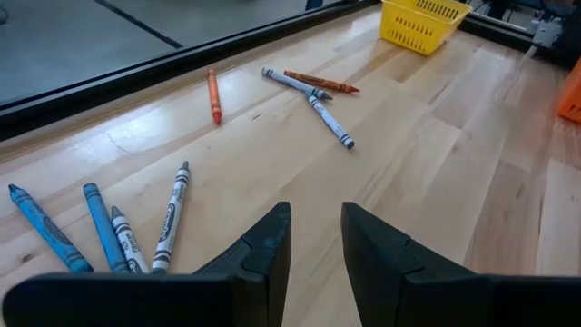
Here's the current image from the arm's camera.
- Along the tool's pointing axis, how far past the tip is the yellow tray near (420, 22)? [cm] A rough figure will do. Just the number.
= 39
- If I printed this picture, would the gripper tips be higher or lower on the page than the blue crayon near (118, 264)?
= higher
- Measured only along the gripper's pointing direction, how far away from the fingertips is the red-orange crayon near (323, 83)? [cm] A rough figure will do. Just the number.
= 26
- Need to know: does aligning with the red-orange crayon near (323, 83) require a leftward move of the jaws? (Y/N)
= N
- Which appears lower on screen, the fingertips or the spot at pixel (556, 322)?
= the spot at pixel (556, 322)
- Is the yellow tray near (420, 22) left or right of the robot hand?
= right
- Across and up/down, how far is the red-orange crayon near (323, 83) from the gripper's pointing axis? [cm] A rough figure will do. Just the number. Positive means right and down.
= 3, -3
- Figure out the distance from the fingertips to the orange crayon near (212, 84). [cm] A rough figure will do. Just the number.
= 24
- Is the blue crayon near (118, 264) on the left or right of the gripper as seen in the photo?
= left
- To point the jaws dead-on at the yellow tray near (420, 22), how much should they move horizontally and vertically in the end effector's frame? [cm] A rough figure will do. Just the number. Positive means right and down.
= 18, -11
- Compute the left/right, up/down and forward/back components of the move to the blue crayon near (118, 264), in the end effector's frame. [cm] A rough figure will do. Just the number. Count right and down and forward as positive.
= -11, 5, 4
